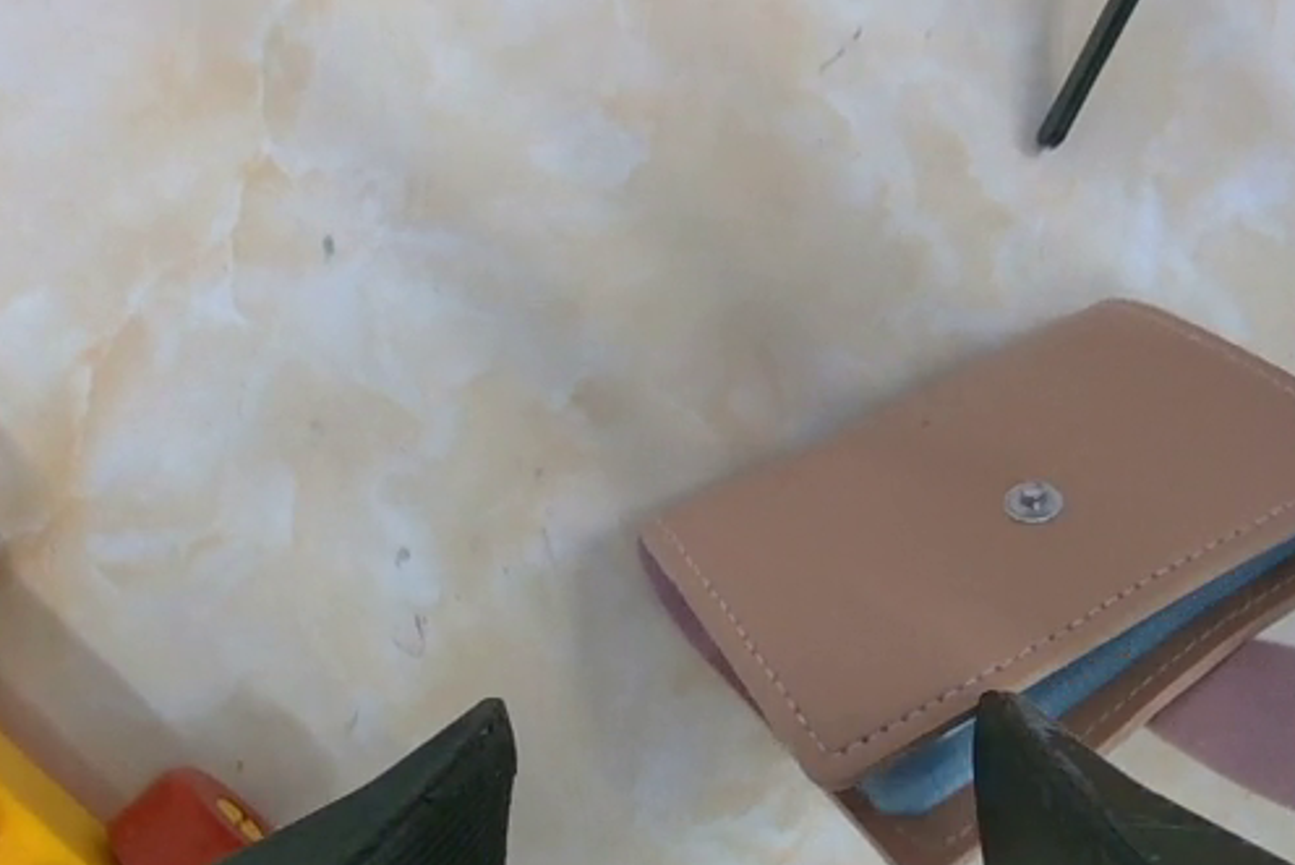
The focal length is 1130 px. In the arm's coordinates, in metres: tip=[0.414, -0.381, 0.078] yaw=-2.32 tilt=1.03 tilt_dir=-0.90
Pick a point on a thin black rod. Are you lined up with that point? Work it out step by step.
Thin black rod: pixel (1069, 103)
Spot straight below the gripper: (745, 722)
Gap right in the image ≈ 0.074 m
Gap up in the image ≈ 0.123 m
Image right, in the arm's axes = (cos(yaw), sin(yaw)) = (cos(-2.32), sin(-2.32)) = (-0.681, -0.732)
Image up, in the arm's axes = (-sin(yaw), cos(yaw)) = (0.732, -0.681)
Move = gap right * image right + gap up * image up = 0.074 * (-0.681, -0.732) + 0.123 * (0.732, -0.681) = (0.040, -0.138) m
Goal = tip + move = (0.414, -0.381) + (0.040, -0.138) = (0.454, -0.519) m
Distance to move = sqrt(0.040^2 + (-0.138)^2) = 0.144 m
Lined up (within 0.02 m)? 0.144 >= 0.02, so no
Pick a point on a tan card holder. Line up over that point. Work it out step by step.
Tan card holder: pixel (1061, 523)
Spot straight below the gripper: (745, 722)
Gap right in the image ≈ 0.048 m
Gap up in the image ≈ 0.029 m
Image right, in the arm's axes = (cos(yaw), sin(yaw)) = (cos(-2.32), sin(-2.32)) = (-0.681, -0.732)
Image up, in the arm's axes = (-sin(yaw), cos(yaw)) = (0.732, -0.681)
Move = gap right * image right + gap up * image up = 0.048 * (-0.681, -0.732) + 0.029 * (0.732, -0.681) = (-0.011, -0.055) m
Goal = tip + move = (0.414, -0.381) + (-0.011, -0.055) = (0.403, -0.436) m
Distance to move = sqrt((-0.011)^2 + (-0.055)^2) = 0.056 m
Already lined up (within 0.02 m)? 0.056 >= 0.02, so no
